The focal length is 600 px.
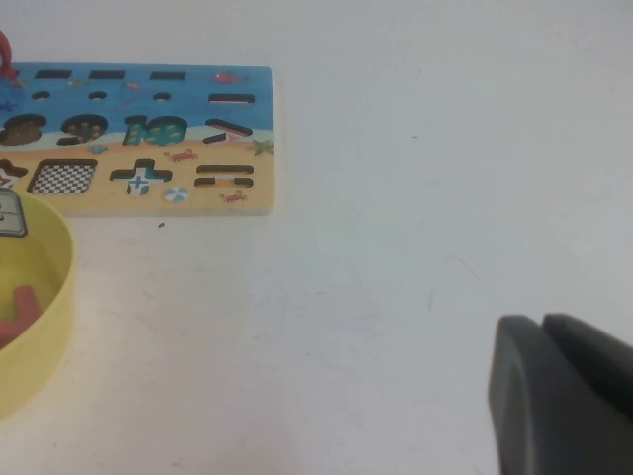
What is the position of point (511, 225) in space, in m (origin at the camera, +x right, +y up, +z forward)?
(0.122, 0.012, 0.362)

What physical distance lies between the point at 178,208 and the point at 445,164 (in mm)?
182

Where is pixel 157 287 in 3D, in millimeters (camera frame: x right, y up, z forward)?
(-79, -23, 315)

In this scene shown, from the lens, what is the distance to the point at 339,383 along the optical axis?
0.272 metres

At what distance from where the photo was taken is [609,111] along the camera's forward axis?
47.3cm

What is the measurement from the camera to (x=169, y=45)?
54.5 cm

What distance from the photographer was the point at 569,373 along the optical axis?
3.52 inches

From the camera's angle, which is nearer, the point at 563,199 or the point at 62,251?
the point at 62,251

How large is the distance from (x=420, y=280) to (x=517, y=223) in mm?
83

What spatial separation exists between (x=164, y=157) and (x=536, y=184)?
0.811 ft

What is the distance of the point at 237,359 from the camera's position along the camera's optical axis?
28.1cm

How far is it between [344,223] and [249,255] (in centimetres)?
6.3

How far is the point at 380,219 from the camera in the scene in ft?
1.192

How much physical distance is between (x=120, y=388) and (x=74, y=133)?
22.7cm

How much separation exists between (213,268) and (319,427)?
112mm

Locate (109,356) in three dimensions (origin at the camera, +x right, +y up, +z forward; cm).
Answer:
(-9.3, -5.3, 28.1)

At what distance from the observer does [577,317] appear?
0.306 meters

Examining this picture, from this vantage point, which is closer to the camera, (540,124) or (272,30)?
(540,124)

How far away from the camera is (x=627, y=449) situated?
0.227 ft

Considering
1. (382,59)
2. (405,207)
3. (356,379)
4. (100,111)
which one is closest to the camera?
(356,379)

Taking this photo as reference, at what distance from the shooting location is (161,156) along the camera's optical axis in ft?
1.327

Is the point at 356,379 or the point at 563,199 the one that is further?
the point at 563,199

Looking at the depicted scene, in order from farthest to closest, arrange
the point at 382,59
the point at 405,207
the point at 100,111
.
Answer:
the point at 382,59 > the point at 100,111 > the point at 405,207
